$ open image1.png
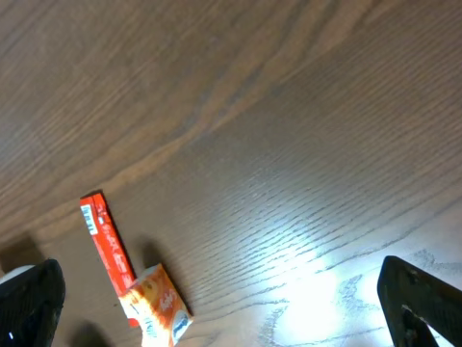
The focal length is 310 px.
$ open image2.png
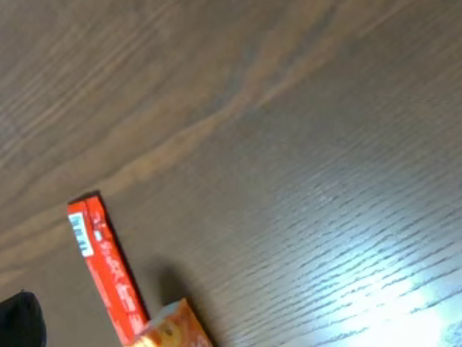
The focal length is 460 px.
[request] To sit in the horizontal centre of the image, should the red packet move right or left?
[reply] right
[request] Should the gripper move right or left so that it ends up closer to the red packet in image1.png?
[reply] left
